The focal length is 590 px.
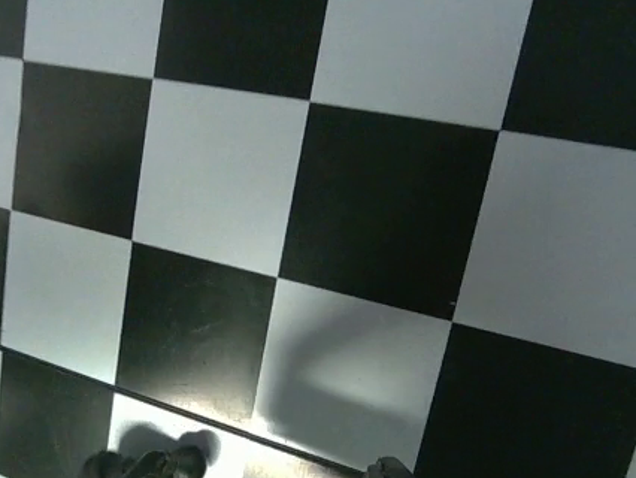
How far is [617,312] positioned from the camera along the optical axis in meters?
0.093

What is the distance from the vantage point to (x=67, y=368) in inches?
4.82

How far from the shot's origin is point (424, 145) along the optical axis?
0.323ft

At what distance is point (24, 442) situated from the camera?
128 millimetres

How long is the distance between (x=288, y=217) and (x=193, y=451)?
0.052 m

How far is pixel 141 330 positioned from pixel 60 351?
2.2 cm

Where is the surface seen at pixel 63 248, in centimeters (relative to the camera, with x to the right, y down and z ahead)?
(-5.4, 0.2, 12.0)

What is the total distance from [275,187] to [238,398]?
41 millimetres

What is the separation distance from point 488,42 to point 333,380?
62mm

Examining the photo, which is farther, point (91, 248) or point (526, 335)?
point (91, 248)

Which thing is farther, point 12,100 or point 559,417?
point 12,100

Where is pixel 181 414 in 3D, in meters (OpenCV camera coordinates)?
(-0.028, 0.036, 0.116)

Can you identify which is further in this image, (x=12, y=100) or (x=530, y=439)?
(x=12, y=100)

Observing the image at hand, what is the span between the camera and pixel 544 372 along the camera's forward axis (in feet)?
0.316

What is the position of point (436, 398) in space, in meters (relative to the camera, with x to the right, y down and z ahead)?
(0.020, 0.028, 0.101)

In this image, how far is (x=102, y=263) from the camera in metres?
0.118

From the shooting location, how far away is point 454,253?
0.323 ft

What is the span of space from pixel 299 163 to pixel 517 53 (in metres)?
0.038

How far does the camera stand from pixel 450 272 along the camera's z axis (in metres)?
0.099

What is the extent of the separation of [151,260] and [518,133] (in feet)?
0.230

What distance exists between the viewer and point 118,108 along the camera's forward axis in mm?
113
